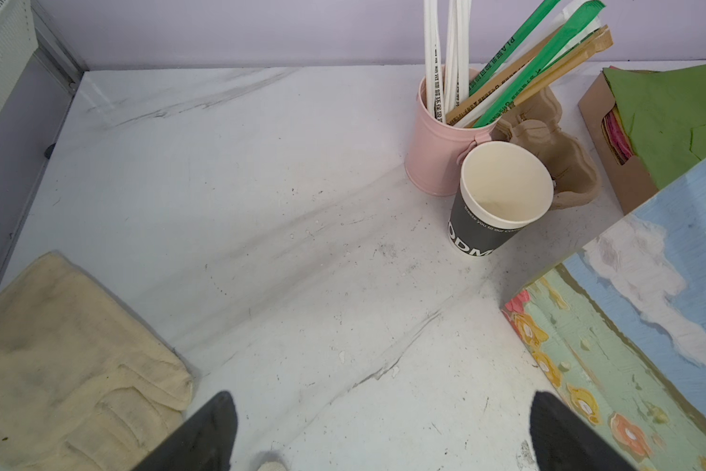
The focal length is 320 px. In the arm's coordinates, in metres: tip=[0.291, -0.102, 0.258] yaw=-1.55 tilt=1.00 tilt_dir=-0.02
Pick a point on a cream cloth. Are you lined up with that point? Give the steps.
Cream cloth: at (55, 358)
Spot straight below the gripper: (366, 427)
Gap right in the image ≈ -0.294 m
Gap up in the image ≈ 0.053 m
Image right, in the arm's axes = (cos(yaw), sin(yaw)) = (cos(-1.55), sin(-1.55)) = (0.021, -1.000)
Image up, in the arm's axes = (-sin(yaw), cos(yaw)) = (1.000, 0.021)
Move = gap right × image right + gap up × image up = -0.294 × (0.021, -1.000) + 0.053 × (1.000, 0.021) = (0.047, 0.295) m
Target = tip + move = (0.291, -0.102) + (0.047, 0.295) = (0.338, 0.193) m
Distance to move = √(0.047² + 0.295²) = 0.299 m
Lined up (within 0.02 m)? 0.299 ≥ 0.02, so no
